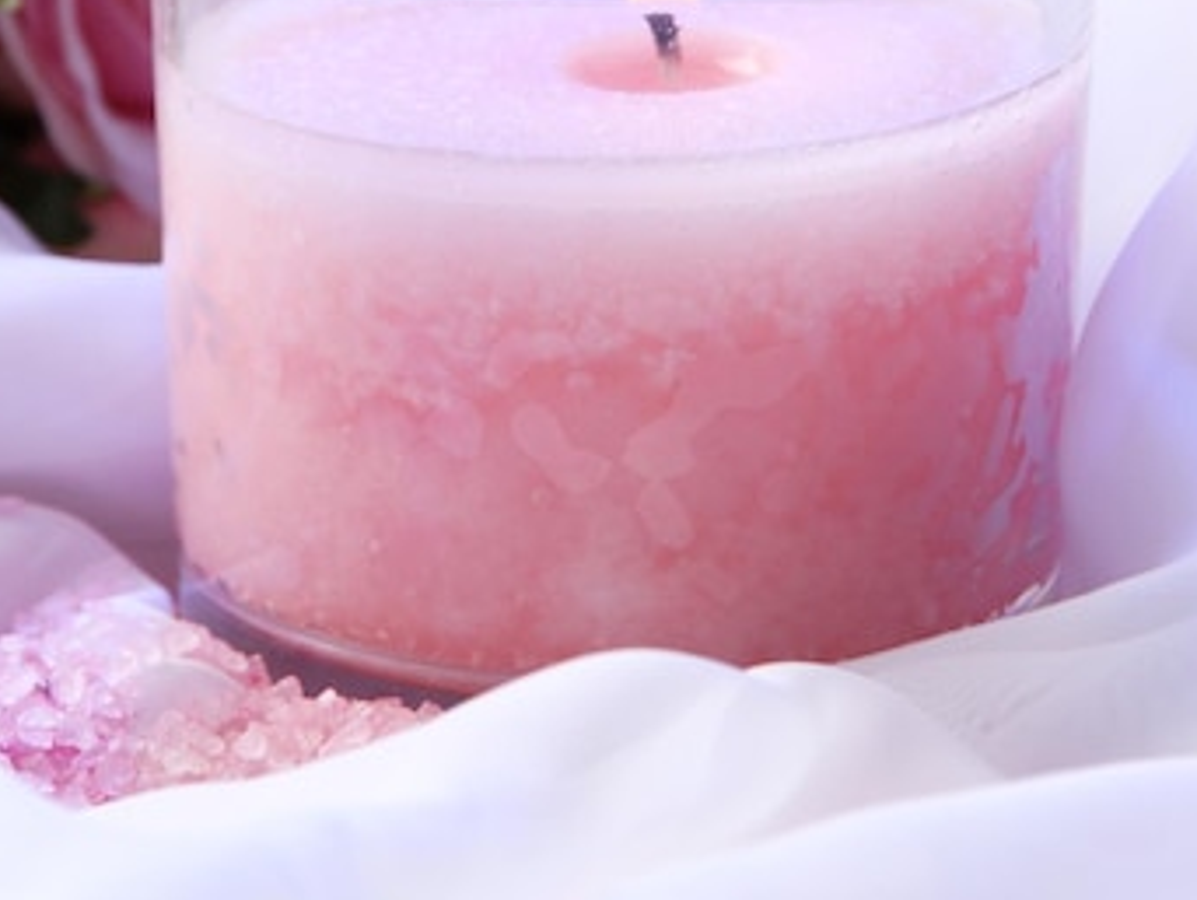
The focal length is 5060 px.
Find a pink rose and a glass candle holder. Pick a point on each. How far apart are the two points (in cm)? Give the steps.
Pink rose: at (78, 5), depth ~ 54.7 cm
Glass candle holder: at (617, 204), depth ~ 43.2 cm
Gap in the image plane ~ 6.0 cm
Depth gap = 54.7 - 43.2 = 11.5 cm
Distance = sqrt(gap in the image plane**2 + depth gap**2) = sqrt(6.0**2 + 11.5**2) = 13.0 cm
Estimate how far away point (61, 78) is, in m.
0.544
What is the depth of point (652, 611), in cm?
43.9
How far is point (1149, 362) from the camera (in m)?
0.477
